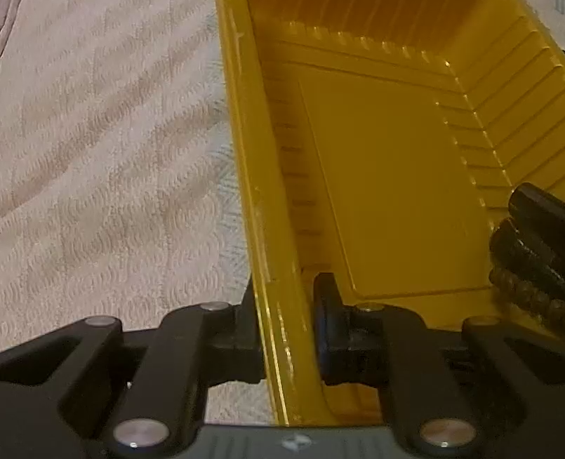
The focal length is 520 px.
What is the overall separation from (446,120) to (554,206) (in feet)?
0.296

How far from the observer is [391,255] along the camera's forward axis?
0.224m

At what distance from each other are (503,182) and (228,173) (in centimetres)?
16.2

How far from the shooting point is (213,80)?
36.5 centimetres

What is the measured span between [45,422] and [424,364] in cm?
5.8

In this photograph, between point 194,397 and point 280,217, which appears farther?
point 280,217

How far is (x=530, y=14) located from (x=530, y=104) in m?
0.061

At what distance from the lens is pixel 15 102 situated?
43.2cm

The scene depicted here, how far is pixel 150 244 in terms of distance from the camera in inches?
12.03

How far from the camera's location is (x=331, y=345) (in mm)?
102

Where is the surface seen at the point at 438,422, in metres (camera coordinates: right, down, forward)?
(0.020, 0.026, 0.065)

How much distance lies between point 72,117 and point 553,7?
1.300 feet

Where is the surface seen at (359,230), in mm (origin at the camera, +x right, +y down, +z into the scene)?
(33, 1, 225)

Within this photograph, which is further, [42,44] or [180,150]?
[42,44]

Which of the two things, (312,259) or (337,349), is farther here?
(312,259)

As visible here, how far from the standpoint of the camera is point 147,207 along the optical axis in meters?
0.317

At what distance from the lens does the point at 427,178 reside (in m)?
0.255

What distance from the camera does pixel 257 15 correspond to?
27.5 cm

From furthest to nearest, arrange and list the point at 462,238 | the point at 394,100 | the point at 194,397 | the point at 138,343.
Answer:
the point at 394,100 → the point at 462,238 → the point at 138,343 → the point at 194,397

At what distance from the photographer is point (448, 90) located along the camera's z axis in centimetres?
30.5

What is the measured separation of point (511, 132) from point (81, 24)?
0.420 m

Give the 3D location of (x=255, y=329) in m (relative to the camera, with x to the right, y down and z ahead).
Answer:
(-0.006, 0.022, 0.111)

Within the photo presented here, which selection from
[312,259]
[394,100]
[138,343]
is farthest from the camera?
[394,100]
